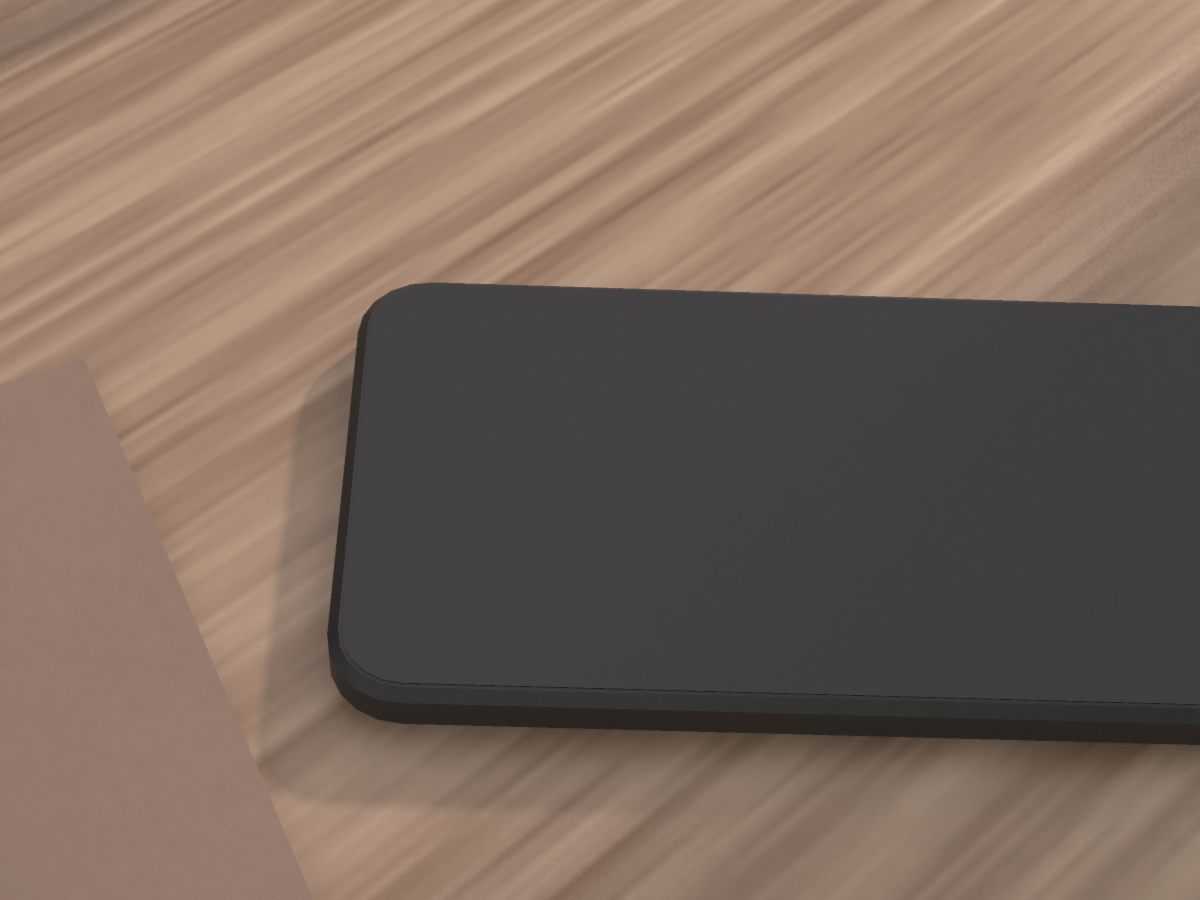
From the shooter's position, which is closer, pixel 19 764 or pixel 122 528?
pixel 19 764

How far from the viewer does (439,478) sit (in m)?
0.309

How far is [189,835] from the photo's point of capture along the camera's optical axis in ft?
0.912

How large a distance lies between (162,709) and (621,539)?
0.213 ft

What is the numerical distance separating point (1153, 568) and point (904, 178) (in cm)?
8.8

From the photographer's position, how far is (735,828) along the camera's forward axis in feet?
0.935

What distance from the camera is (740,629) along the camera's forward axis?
294 millimetres

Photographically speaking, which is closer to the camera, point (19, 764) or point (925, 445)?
point (19, 764)

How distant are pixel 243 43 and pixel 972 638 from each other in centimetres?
16.5

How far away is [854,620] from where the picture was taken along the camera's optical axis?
0.296 metres

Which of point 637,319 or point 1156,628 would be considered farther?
point 637,319

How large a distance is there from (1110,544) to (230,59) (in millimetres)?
168

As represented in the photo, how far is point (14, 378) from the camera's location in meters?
0.328

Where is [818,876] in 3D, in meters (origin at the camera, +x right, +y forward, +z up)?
(0.028, 0.281, -0.054)

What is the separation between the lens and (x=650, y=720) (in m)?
0.290

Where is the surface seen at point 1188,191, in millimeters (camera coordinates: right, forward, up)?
(96, 362, 42)

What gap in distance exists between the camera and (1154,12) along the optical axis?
39.1cm

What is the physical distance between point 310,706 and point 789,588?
0.215ft

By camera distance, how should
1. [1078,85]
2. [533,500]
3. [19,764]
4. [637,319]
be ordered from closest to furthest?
[19,764]
[533,500]
[637,319]
[1078,85]

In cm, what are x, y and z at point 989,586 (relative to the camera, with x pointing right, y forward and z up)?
(5.2, 30.0, -1.8)

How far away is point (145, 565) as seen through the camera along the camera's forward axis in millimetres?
304

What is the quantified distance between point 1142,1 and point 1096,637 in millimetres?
145

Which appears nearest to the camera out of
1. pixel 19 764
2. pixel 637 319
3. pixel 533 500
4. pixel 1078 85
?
pixel 19 764
